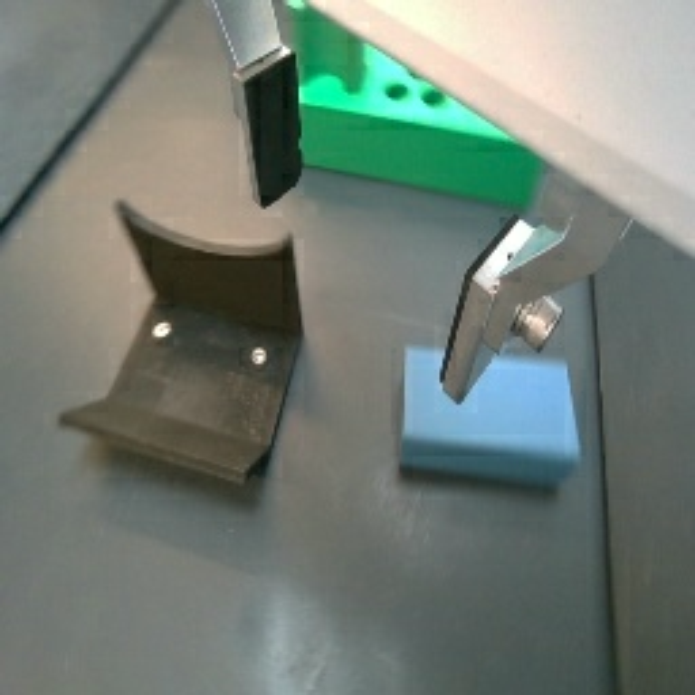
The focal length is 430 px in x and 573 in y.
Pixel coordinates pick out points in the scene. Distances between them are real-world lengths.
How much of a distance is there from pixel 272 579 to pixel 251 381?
0.324 feet

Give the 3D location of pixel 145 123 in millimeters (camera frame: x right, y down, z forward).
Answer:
(-202, -174, 436)

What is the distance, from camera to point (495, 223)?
36.0 cm

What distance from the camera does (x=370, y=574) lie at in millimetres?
243

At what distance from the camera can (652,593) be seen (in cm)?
21.4

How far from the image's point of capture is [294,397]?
0.294 metres

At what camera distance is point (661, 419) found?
0.244 metres

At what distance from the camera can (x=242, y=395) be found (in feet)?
0.942

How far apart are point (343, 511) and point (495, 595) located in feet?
0.304

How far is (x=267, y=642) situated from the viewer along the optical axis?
229 millimetres

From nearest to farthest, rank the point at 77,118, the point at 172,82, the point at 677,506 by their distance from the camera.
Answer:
the point at 677,506 < the point at 77,118 < the point at 172,82

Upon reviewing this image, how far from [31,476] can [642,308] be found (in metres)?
0.413

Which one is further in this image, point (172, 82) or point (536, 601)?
point (172, 82)

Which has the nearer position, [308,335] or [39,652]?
[39,652]

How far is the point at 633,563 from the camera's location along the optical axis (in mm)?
226

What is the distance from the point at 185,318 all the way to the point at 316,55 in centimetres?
20.3

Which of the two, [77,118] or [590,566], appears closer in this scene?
[590,566]

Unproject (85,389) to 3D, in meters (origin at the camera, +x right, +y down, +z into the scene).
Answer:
(-0.181, 0.023, 0.300)

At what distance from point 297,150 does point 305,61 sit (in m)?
0.242

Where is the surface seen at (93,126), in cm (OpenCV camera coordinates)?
(-25.6, -17.3, 43.7)

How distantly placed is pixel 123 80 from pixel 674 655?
1.937ft

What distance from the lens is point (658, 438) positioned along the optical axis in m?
0.241

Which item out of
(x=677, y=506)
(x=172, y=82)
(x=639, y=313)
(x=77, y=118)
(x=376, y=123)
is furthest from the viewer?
(x=172, y=82)
